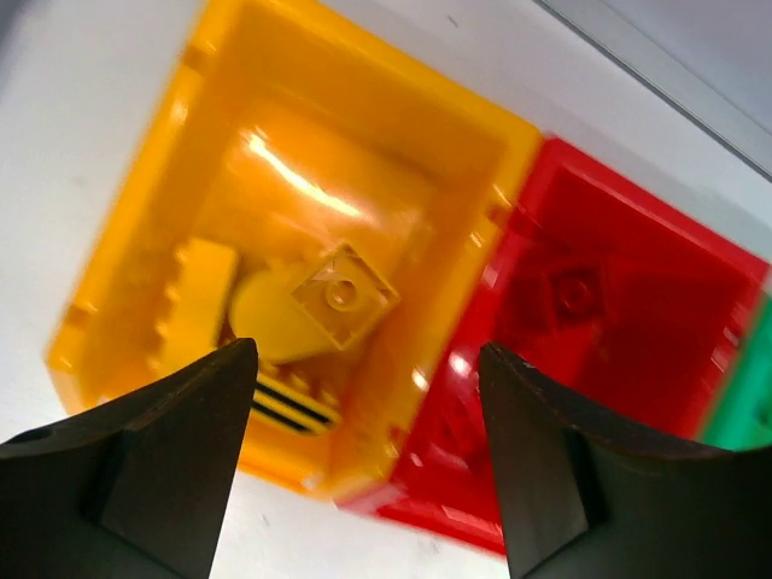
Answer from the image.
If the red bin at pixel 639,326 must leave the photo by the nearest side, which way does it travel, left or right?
right
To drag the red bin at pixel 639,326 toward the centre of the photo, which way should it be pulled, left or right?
left
